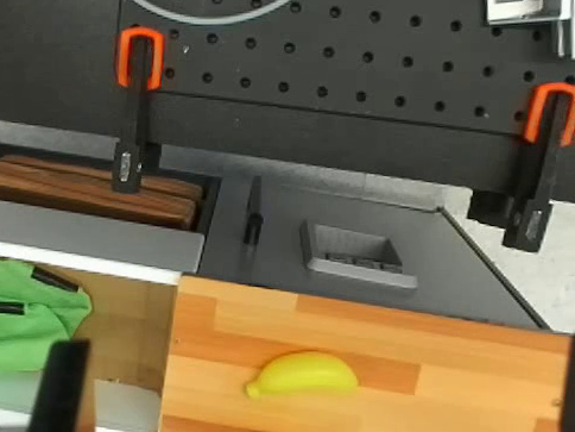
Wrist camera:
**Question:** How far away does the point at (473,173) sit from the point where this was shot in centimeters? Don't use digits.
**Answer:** sixty centimetres

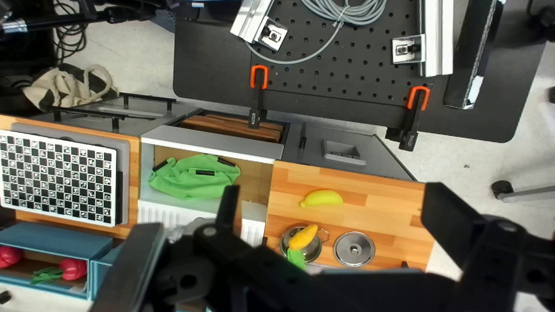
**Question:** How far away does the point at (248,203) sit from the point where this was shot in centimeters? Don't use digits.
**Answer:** ninety centimetres

